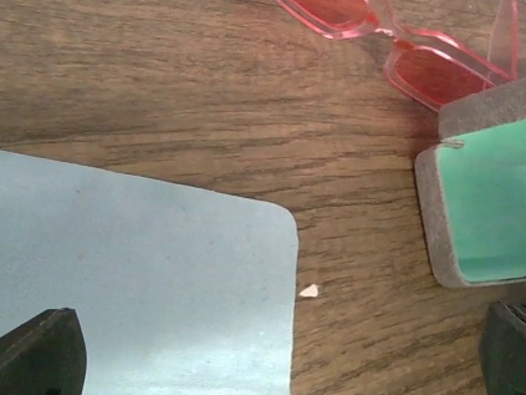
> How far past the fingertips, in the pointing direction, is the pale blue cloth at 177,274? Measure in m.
0.066 m from the fingertips.
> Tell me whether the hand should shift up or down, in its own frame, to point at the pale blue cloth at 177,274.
It's down.
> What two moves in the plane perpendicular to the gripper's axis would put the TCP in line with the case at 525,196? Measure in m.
It's 0.138 m to the right and 0.064 m down in the gripper's frame.
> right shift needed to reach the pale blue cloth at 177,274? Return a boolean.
false
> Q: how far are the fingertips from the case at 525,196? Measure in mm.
The gap is 226 mm.
